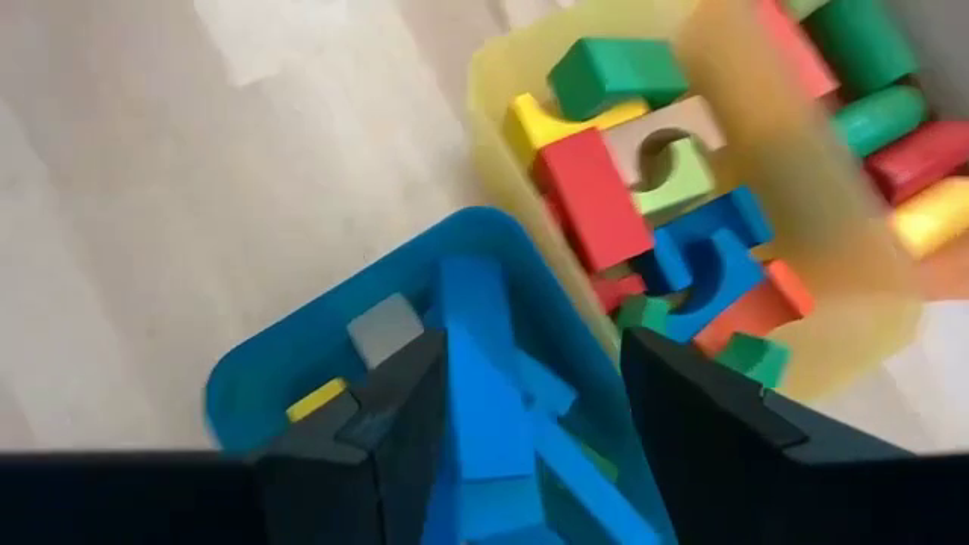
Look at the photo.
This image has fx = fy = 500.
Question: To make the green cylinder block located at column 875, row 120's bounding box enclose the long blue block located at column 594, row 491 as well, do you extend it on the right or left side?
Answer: left

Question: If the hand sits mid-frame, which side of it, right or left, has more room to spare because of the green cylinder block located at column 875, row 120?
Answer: left

